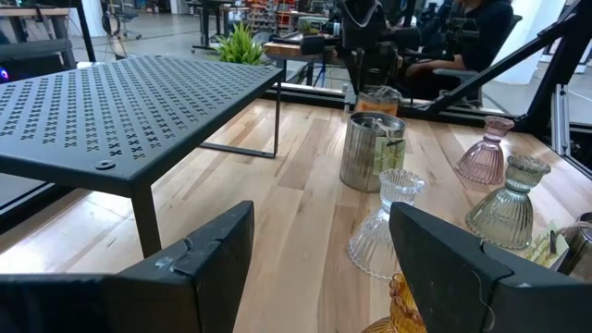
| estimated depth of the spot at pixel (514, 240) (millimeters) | 342 |
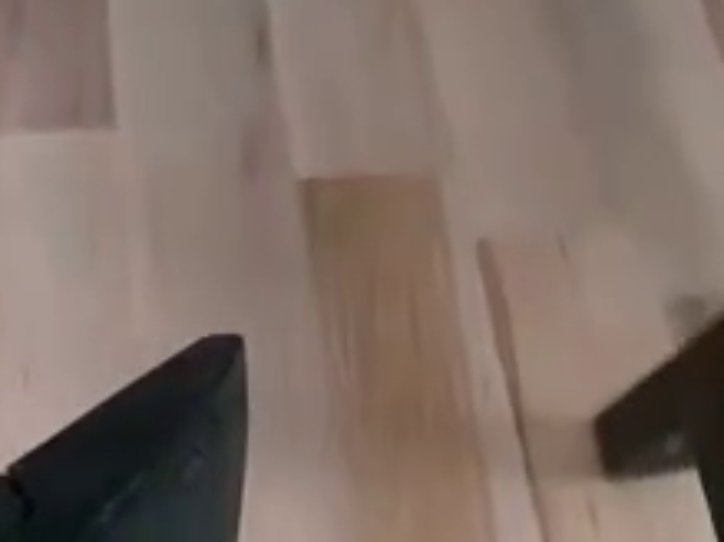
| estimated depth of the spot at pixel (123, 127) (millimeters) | 282 |
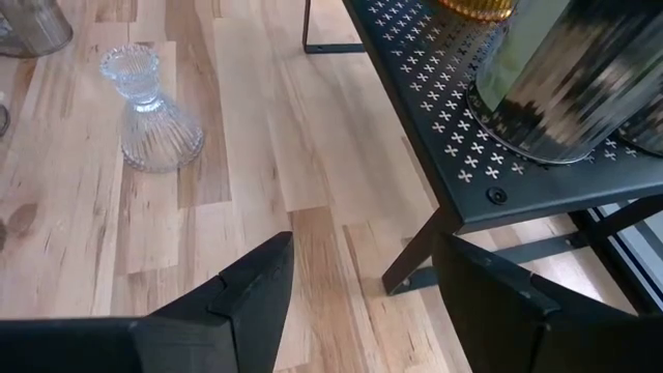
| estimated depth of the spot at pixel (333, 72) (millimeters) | 410 |
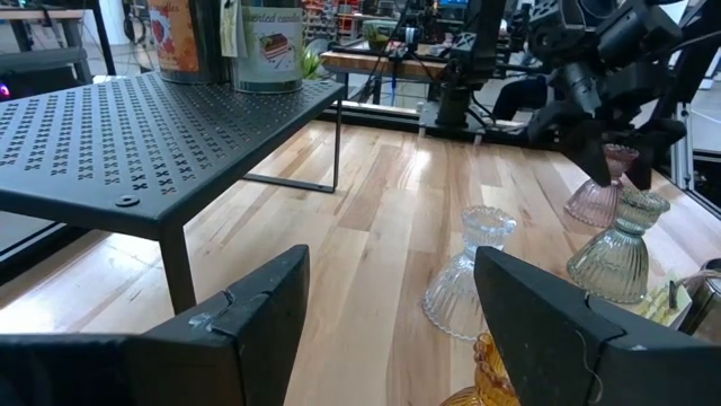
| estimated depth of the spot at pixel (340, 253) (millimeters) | 381 |
